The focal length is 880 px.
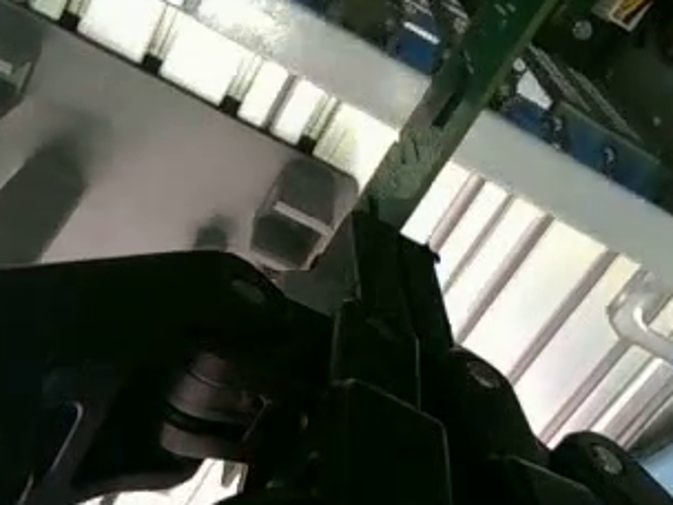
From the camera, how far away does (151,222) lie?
1.410ft

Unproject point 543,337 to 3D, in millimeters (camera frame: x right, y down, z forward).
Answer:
(109, 46, 464)

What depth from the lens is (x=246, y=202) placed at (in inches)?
16.75

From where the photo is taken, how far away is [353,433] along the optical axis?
3.61 inches

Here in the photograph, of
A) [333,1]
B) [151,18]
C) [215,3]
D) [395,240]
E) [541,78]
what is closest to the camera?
[395,240]

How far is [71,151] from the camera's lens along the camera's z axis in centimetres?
41.4

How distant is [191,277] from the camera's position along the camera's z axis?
112 millimetres

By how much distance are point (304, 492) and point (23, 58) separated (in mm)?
327

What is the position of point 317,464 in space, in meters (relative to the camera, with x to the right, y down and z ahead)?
(-0.002, 0.023, 0.093)

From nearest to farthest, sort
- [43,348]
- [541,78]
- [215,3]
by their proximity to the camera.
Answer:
[43,348] → [215,3] → [541,78]

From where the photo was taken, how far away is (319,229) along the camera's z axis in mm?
389

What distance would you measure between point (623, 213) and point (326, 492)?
181 millimetres

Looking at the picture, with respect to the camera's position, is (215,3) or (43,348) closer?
(43,348)

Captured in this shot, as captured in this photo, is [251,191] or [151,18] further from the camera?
[251,191]

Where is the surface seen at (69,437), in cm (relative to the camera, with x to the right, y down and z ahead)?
(-3.0, 2.0, 9.5)

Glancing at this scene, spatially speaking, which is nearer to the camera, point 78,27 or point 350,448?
point 350,448

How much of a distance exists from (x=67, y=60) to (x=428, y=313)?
298 mm

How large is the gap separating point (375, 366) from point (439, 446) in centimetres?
2.1

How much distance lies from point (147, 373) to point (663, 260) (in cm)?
19.0

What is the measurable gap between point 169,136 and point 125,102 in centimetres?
2.5

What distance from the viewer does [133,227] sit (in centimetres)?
43.1

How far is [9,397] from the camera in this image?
8.0 cm

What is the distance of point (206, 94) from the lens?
0.41m
